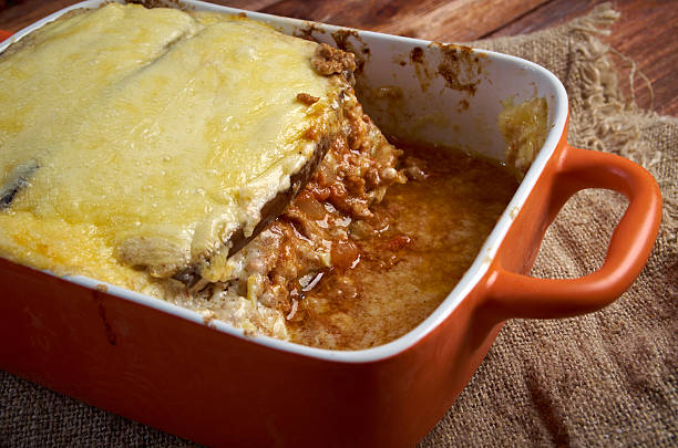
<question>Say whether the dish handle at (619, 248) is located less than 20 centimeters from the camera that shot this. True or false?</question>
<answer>False.</answer>
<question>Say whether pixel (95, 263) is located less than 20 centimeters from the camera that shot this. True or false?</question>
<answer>False.</answer>
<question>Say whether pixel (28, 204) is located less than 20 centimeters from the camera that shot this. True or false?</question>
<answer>False.</answer>
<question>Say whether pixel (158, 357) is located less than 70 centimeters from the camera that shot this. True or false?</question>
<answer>True.</answer>
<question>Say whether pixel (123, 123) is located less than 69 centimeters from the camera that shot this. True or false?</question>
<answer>True.</answer>
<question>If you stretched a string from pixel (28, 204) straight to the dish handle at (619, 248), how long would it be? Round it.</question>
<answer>~26 centimeters.</answer>
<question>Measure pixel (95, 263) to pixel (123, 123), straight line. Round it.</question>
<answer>~8 centimeters.</answer>
